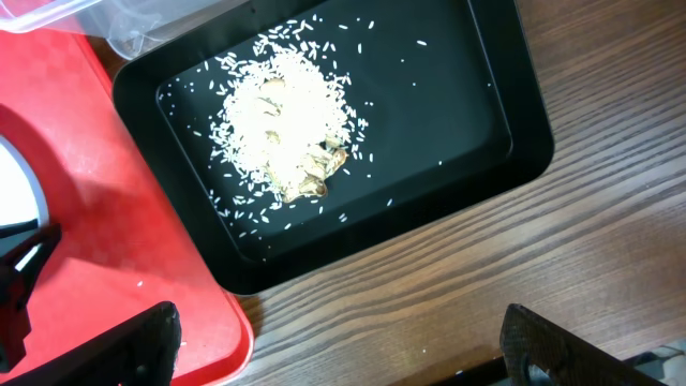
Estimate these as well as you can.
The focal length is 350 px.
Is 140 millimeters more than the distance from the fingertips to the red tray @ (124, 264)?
no
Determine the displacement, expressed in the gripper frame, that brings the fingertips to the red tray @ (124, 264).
190 millimeters to the left, then 112 millimeters down, then 176 millimeters forward
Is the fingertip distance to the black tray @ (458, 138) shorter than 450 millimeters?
yes
